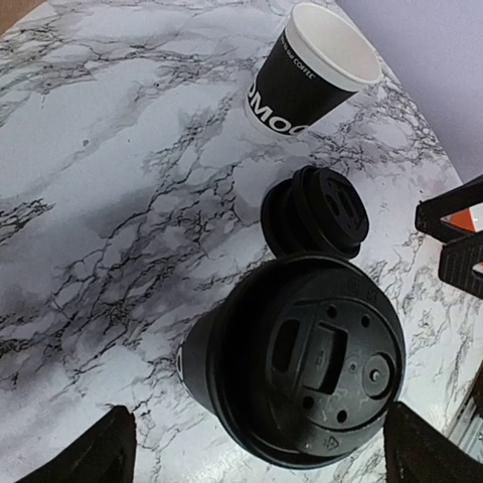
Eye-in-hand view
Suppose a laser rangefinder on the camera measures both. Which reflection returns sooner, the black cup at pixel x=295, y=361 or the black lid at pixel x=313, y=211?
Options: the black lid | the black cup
the black cup
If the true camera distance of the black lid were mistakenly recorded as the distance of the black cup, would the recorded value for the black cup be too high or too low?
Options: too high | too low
too high
